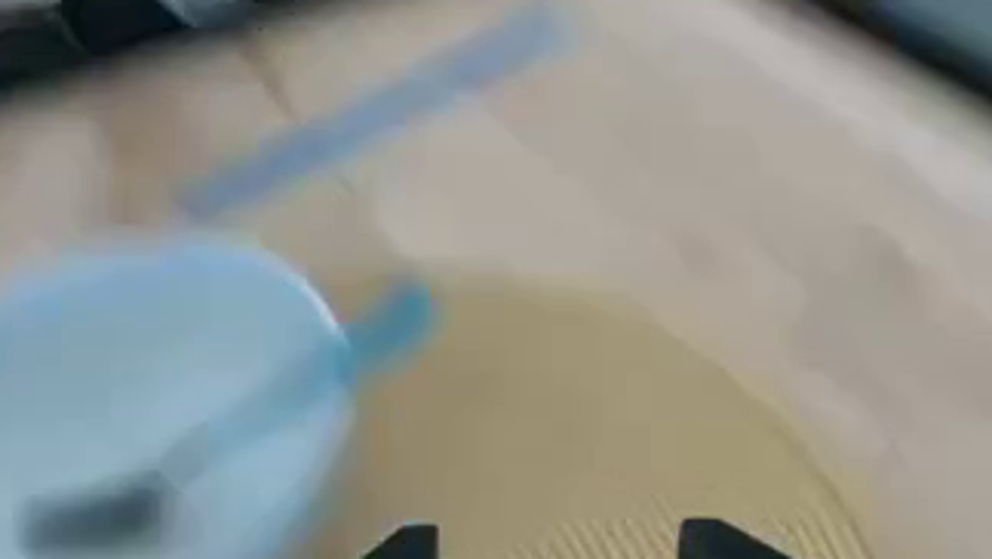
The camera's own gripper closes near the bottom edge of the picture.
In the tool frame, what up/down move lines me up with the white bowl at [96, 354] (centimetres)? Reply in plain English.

The up/down move of the end effector in its own frame that lines it up with the white bowl at [96, 354] is 5.9cm down.

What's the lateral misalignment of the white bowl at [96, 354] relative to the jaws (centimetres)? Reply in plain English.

The arm's lateral step to align the jaws with the white bowl at [96, 354] is 14.2cm to the left.

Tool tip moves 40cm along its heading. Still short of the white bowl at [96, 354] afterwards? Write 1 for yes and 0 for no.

0

